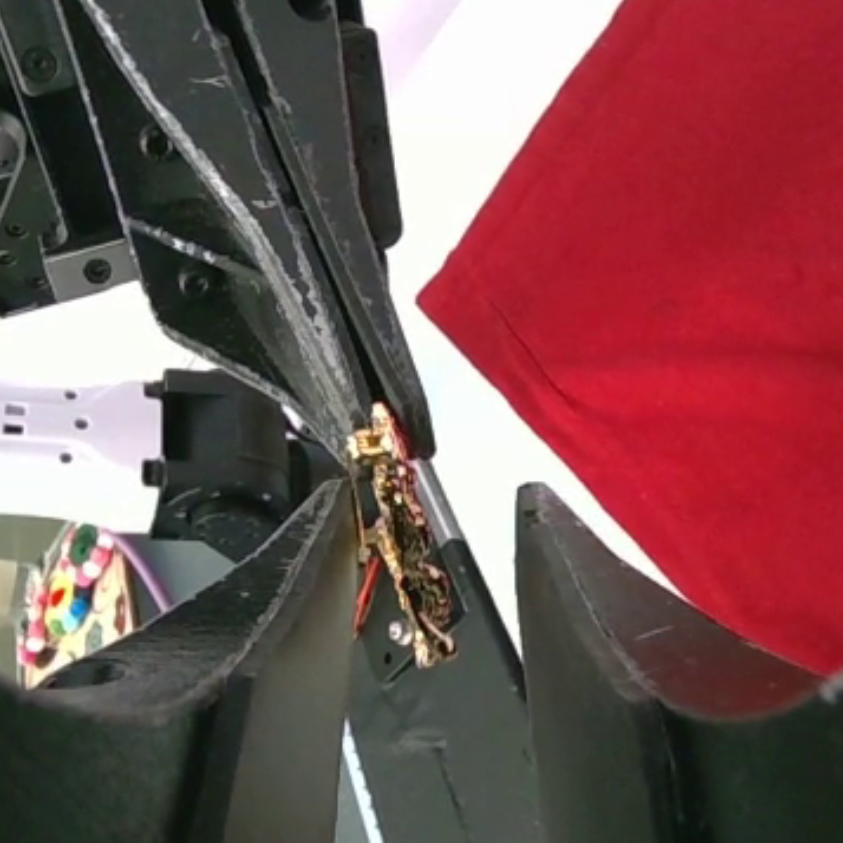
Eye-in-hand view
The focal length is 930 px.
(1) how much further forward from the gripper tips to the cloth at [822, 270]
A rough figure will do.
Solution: 19 cm
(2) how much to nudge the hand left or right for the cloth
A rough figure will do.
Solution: 16 cm to the right
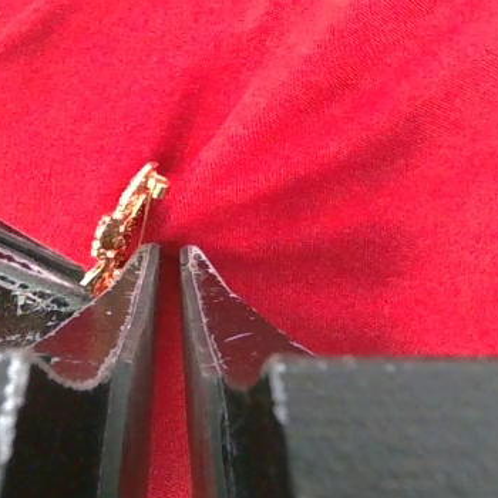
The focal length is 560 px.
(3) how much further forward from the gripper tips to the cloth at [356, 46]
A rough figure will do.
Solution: 4 cm
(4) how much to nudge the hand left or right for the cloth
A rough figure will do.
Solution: 5 cm to the right
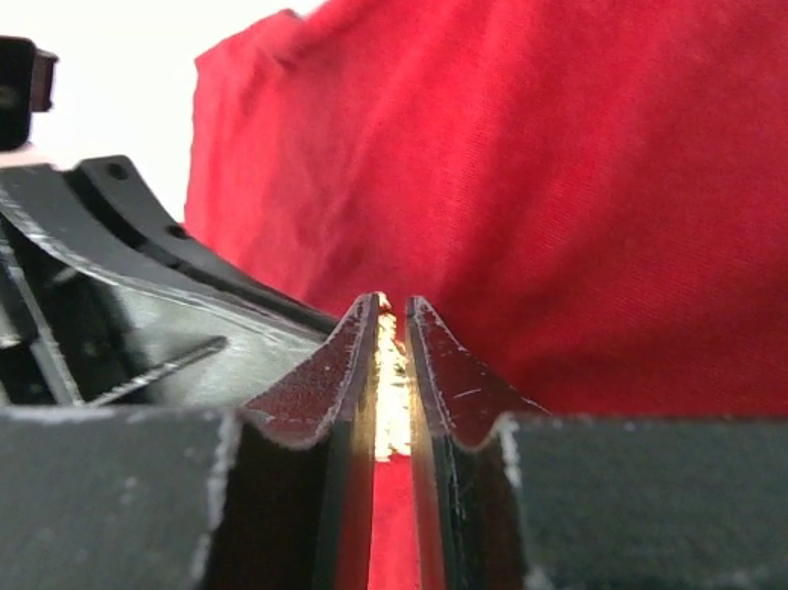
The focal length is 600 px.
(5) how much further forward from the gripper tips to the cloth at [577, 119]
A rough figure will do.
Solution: 1 cm
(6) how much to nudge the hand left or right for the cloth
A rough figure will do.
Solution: 4 cm to the right
